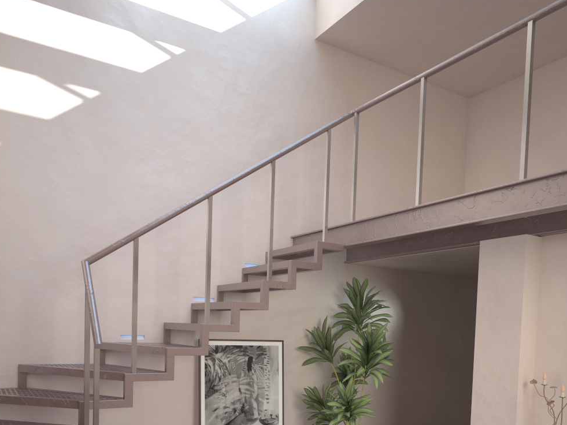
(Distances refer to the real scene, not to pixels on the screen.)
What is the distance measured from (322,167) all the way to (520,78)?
261cm

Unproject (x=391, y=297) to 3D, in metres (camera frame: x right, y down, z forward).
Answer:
(1.25, 0.96, 6.06)

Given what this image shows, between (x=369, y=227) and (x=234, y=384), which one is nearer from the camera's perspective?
(x=369, y=227)

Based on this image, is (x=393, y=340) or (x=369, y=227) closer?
(x=369, y=227)

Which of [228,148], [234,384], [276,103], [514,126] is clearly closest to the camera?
[234,384]

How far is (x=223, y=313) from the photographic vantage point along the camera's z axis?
16.3ft

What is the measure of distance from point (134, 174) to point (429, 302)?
3.71m

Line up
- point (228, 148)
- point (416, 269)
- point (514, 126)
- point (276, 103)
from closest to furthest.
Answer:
point (228, 148) < point (276, 103) < point (416, 269) < point (514, 126)

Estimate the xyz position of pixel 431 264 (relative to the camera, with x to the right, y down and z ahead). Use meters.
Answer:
(1.56, 0.53, 5.56)

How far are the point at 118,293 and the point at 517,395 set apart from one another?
3.30m

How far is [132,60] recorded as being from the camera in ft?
16.3

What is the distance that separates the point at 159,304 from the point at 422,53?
3.86m

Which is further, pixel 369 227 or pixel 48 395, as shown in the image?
pixel 369 227

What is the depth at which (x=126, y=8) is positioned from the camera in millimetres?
5025

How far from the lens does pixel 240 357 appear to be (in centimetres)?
484

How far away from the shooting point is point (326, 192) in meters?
4.67

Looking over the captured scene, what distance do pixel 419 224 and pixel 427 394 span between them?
3.14m

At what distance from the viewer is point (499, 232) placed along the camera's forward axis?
4158 millimetres

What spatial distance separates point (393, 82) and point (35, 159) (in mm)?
3975

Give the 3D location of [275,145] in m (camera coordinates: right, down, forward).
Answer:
(-0.07, -0.63, 5.57)

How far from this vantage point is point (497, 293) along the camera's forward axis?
12.6 feet

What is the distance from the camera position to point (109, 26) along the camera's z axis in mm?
4918

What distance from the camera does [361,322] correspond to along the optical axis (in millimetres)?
5224
